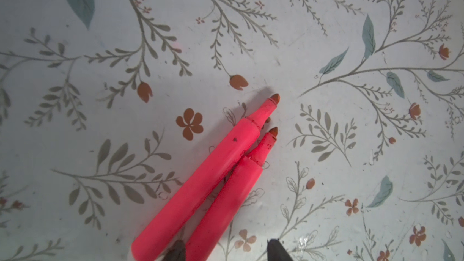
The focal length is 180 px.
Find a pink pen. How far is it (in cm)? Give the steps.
Pixel: (212, 227)
Edge pixels: (214, 200), (235, 214)
Size in the image = √((235 − 214)² + (214 − 200)²) = 25 px
True size ≈ 1.4 cm
Distance = focal length × true size / size in the image = 180 × 1.4 / 25 = 10.1 cm
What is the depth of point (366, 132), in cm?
13.8
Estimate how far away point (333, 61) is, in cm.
13.1
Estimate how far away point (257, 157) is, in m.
0.110
